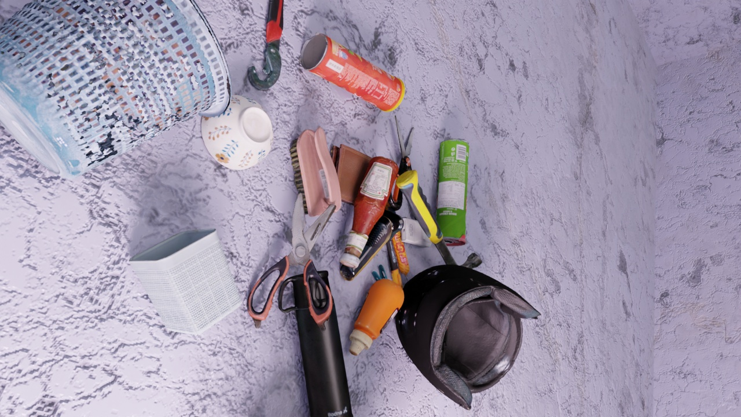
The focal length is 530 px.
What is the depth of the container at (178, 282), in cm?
68.7
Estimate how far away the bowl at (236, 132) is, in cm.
79.6
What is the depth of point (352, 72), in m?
0.954
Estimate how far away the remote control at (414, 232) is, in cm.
110.0
